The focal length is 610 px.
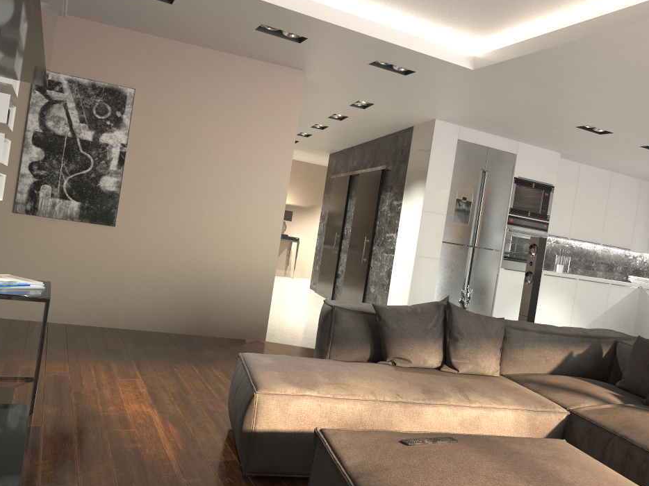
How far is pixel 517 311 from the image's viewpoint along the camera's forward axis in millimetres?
7369

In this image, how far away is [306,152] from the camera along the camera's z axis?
38.0ft

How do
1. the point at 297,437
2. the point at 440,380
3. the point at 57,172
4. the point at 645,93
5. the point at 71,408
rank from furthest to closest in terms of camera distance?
the point at 57,172, the point at 645,93, the point at 71,408, the point at 440,380, the point at 297,437

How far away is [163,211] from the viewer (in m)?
5.41

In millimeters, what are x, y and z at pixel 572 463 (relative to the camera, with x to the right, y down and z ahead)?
(833, 743, 1989)

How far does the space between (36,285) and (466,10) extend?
3.10 meters

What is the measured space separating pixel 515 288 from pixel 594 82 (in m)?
3.38

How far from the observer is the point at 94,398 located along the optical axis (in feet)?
11.3

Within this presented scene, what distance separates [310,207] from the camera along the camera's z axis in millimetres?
13380

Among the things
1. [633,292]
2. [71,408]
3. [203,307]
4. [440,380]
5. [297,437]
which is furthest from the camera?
[633,292]

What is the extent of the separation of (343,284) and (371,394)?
640 cm

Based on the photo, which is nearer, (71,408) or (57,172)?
(71,408)

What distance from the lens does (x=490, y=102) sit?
558cm

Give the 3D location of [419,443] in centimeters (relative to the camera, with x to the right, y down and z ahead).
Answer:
(31, 66, 201)

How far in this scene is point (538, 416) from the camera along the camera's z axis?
286 centimetres

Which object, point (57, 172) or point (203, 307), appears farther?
point (203, 307)

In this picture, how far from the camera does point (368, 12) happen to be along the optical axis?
4.40 m

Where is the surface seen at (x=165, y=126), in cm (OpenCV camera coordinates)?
(-135, -100, 538)

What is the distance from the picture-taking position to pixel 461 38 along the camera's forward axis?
4.58 metres

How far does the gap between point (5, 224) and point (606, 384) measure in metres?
4.61

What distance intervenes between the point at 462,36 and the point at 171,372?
10.5ft

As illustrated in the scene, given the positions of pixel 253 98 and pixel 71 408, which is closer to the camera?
pixel 71 408

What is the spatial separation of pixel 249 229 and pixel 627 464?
3.82 metres
